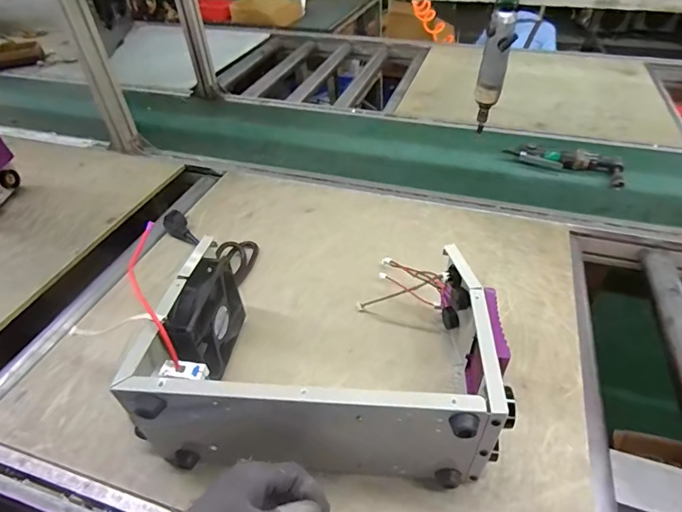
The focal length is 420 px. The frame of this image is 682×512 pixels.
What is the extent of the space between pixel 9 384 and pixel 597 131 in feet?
4.118

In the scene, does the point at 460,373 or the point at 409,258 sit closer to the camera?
the point at 460,373

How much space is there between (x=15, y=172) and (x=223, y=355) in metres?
0.646

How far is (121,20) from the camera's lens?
1653mm

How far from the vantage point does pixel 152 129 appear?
1.119 m

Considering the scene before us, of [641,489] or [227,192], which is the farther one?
[227,192]

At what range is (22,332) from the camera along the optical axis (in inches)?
26.90

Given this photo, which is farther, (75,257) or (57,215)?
(57,215)

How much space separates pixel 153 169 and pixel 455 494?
2.841 feet

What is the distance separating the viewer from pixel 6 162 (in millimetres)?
828

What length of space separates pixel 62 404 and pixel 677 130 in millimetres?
1405

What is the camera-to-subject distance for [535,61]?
4.419 feet

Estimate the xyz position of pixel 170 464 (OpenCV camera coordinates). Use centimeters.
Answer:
(-18.9, 23.2, 48.9)

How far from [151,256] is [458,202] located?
58.2 cm

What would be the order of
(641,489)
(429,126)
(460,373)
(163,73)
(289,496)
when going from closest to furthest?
(289,496)
(460,373)
(641,489)
(429,126)
(163,73)

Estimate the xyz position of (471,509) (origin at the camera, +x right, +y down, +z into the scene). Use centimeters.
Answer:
(13.5, 25.9, 43.4)

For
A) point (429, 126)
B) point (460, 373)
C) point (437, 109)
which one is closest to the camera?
point (460, 373)

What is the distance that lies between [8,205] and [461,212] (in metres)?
0.868

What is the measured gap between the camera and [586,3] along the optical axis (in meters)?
0.570

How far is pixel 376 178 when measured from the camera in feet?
2.972

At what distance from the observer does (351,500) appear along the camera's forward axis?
0.448 meters

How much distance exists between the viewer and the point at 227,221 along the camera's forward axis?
80.9 cm

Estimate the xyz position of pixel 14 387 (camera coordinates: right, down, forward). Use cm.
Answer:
(-42.3, 17.0, 58.0)
